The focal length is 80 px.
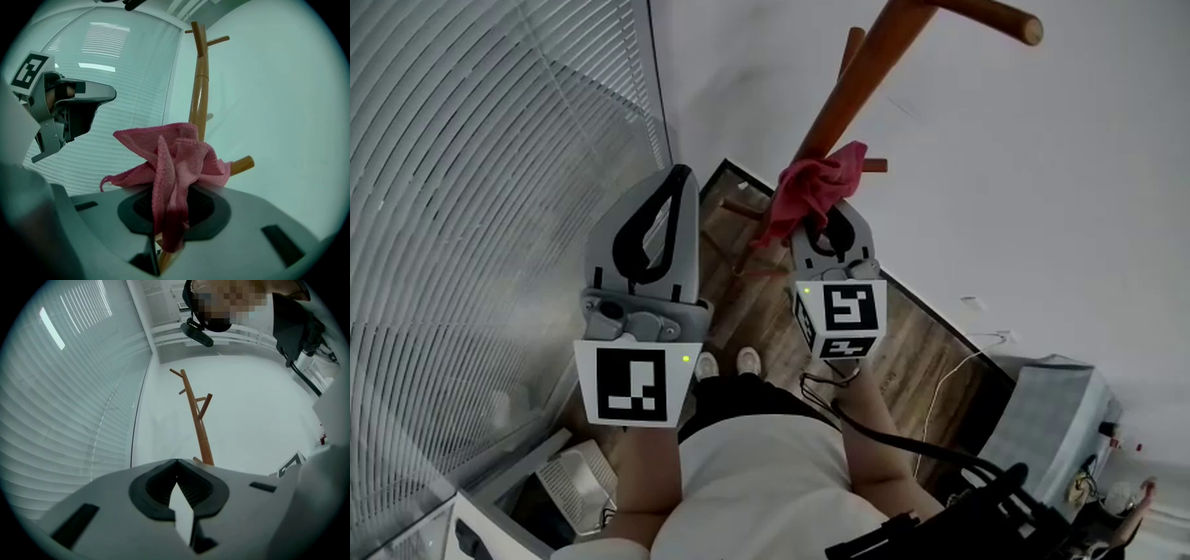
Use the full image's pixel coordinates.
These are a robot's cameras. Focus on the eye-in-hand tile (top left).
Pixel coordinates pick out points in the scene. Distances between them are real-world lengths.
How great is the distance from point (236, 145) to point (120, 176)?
46.3cm

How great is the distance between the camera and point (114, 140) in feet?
1.12

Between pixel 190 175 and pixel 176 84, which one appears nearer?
pixel 190 175

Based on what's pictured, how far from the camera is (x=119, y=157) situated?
0.35m

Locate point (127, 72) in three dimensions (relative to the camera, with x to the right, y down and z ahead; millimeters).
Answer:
(-259, -358, 332)

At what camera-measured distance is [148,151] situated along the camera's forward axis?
0.10m

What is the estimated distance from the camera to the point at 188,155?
97 mm

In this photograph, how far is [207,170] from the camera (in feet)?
0.32

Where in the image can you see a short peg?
(242, 163)

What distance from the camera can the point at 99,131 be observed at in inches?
11.82

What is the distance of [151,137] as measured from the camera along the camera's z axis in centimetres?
9.8

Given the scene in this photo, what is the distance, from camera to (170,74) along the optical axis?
1.426ft

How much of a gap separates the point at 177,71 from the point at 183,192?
2.035 feet

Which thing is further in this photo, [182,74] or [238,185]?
[182,74]

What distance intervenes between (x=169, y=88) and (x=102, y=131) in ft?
1.35

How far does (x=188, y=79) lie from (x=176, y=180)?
2.012 feet

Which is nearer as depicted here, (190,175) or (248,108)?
(190,175)

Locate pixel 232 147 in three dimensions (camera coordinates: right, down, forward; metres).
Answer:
(0.293, 0.047, 0.375)
